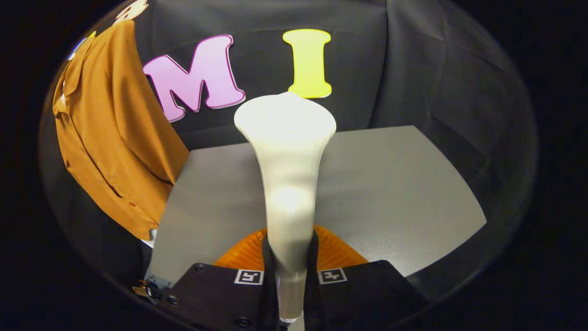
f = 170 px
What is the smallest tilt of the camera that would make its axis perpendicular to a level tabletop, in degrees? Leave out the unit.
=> 44
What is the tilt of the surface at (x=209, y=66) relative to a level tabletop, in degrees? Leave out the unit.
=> 90
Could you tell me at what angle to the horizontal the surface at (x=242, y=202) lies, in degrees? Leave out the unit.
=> 0
